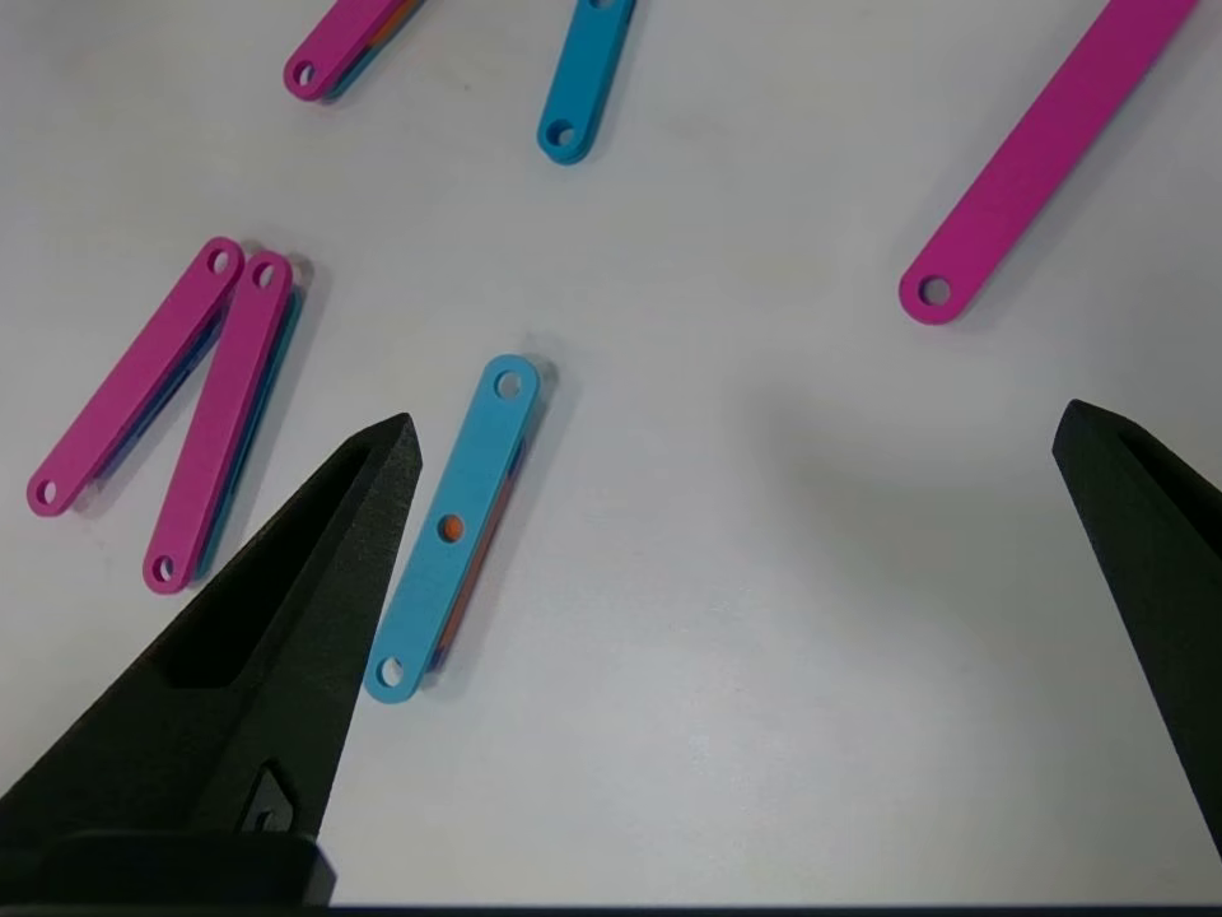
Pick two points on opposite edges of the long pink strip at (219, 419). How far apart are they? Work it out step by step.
True span ~ 12.8 cm
Edges: (160, 591), (277, 254)
Span in the image = sqrt((277 - 160)**2 + (591 - 254)**2) = 357 px
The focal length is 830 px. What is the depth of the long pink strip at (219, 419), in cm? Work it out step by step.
Distance from the camera = focal length * true span / span in the image = 830 * 12.8 / 357 = 29.8 cm
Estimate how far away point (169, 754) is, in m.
0.070
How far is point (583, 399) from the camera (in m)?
0.272
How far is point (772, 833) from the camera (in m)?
0.241
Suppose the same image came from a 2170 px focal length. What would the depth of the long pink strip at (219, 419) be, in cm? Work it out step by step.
Distance from the camera = focal length * true span / span in the image = 2170 * 12.8 / 357 = 77.8 cm
